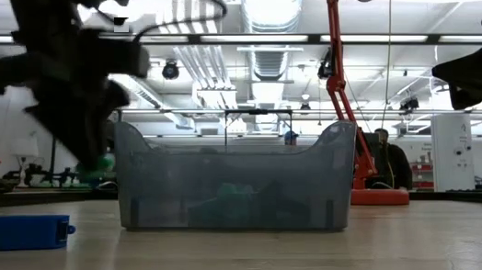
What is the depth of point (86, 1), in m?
0.297
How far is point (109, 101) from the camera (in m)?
0.334
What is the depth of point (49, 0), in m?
0.290
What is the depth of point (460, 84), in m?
0.371
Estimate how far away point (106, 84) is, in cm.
37.0
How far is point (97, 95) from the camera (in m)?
0.368
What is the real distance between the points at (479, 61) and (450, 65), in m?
0.032
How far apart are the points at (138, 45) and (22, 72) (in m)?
0.109
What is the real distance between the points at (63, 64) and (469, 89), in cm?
44.3
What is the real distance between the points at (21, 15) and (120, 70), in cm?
9.5
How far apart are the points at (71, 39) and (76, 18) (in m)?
0.038
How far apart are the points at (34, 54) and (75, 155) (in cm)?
10.9
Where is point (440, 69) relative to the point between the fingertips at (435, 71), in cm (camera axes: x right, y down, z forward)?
0.2, -0.1, -0.6
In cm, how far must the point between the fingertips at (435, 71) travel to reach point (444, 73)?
1.1
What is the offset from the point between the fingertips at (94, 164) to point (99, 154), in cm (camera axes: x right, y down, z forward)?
0.1, -1.1, 0.8
